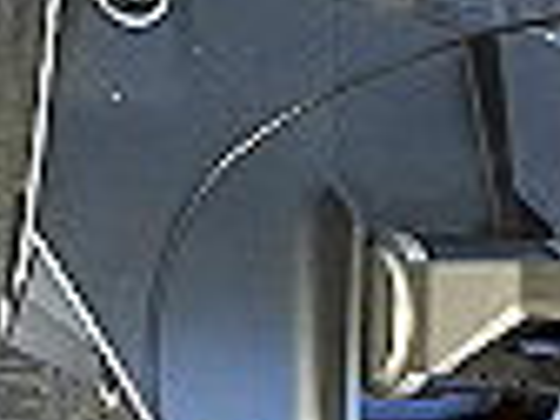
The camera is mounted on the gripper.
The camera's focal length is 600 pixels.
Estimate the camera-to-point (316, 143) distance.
The depth of point (316, 143) is 0.503 metres.
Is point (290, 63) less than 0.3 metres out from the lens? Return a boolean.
False
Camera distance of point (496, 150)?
Point (496, 150) lies at roughly 0.588 metres from the camera.
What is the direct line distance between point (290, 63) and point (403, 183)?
distance from point (290, 63) to point (403, 183) is roughly 0.151 metres
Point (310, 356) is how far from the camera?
In camera coordinates, point (310, 356) has a depth of 0.451 metres.
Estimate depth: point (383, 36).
Along the camera's viewing axis, point (383, 36) is 0.610 metres out.
